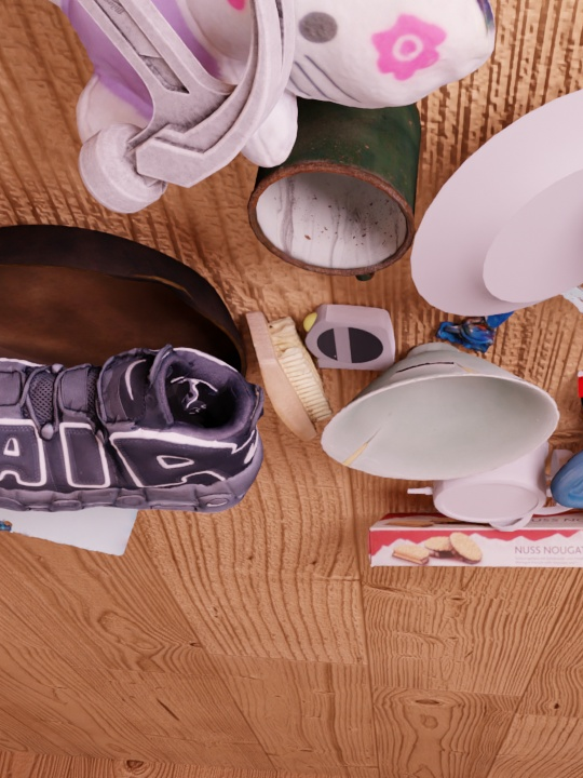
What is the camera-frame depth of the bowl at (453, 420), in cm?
72.9
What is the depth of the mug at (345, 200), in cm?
53.3
